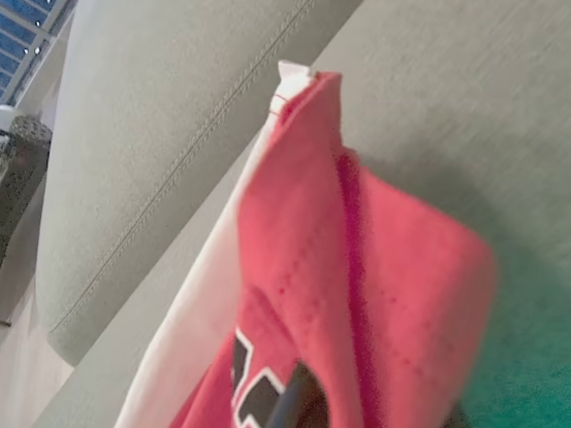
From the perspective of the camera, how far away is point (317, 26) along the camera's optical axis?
402mm

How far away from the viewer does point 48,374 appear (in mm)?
1491

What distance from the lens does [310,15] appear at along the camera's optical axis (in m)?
0.40

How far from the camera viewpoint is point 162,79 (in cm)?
49.1

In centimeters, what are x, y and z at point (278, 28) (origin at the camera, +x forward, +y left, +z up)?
(41.1, 0.5, 14.8)

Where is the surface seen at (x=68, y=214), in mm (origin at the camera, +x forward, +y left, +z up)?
(572, 223, 0)

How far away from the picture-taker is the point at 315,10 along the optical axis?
399 millimetres

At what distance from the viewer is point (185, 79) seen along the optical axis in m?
0.46

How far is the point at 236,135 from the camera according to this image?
44.3cm

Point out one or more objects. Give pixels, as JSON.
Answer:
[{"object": "red cloth", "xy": [360, 322]}]

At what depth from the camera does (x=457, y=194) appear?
15.6 centimetres
